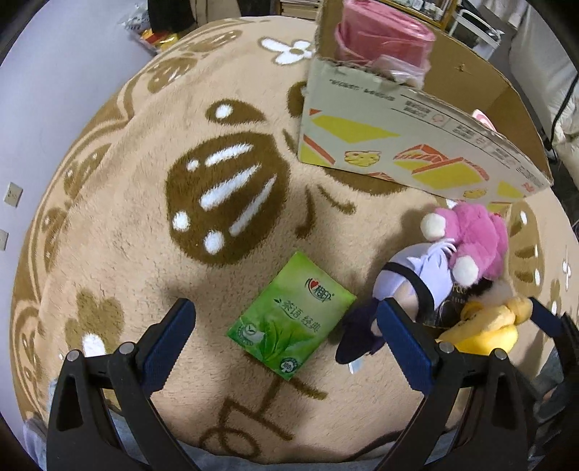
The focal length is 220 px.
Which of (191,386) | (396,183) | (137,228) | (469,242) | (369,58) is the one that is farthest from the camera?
(396,183)

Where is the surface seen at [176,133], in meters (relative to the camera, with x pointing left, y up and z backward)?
(0.109, 0.102, -0.186)

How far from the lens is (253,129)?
188mm

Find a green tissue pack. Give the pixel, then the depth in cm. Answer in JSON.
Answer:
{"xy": [291, 314], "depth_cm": 13.2}

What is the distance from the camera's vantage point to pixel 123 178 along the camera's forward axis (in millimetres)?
175

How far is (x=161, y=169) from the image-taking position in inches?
6.99

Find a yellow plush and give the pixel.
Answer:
(485, 327)

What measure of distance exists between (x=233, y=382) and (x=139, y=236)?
145 mm

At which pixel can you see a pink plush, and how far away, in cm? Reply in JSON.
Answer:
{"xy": [474, 242], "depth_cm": 11.7}

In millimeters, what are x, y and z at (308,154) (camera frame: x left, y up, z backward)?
(-18, 66, -170)

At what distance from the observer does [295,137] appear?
191mm

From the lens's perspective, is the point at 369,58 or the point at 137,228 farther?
the point at 137,228

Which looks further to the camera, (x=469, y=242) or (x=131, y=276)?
(x=131, y=276)

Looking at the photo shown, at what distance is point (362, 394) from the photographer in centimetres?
14.8

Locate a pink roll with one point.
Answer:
[383,36]

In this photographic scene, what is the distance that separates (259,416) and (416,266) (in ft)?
0.542

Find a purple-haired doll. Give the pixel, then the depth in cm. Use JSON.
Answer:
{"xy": [408, 286], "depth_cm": 11.8}

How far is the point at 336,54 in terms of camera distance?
0.253ft

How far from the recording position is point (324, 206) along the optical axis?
0.180 m

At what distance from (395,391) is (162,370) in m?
0.191

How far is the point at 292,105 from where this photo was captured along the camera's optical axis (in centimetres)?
19.6

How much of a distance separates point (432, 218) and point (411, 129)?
0.209 ft
